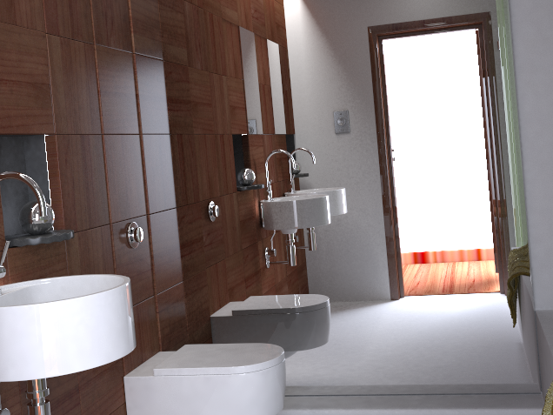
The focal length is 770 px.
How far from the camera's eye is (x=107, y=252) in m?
2.71

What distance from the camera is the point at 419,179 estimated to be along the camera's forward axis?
3.07 meters

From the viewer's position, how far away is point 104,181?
2.72 meters

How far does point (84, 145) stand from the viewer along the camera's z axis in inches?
102

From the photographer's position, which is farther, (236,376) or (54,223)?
(236,376)

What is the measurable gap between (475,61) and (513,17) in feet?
0.72

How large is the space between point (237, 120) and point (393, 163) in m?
0.68

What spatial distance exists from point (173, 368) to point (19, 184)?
833mm

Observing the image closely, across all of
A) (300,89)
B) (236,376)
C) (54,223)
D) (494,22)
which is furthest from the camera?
(300,89)

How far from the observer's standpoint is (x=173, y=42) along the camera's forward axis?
3268 mm

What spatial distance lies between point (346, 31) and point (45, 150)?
4.32 feet

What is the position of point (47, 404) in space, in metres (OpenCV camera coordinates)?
(-0.57, 0.49, 1.96)

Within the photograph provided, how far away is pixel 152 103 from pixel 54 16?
75 cm

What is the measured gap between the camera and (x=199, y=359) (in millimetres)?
2809

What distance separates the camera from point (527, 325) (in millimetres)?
3024

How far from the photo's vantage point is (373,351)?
318 centimetres

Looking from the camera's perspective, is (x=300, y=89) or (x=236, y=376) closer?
(x=236, y=376)

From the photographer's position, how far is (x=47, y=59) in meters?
2.39

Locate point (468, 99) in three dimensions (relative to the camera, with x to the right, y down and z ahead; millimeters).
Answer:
(752, -423, 2997)

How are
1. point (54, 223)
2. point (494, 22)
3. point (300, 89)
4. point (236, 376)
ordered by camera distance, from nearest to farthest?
point (54, 223), point (236, 376), point (494, 22), point (300, 89)

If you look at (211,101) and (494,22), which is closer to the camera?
(494,22)

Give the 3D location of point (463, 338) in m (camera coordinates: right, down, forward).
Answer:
(0.74, 0.52, 3.09)

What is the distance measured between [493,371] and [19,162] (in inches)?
76.8
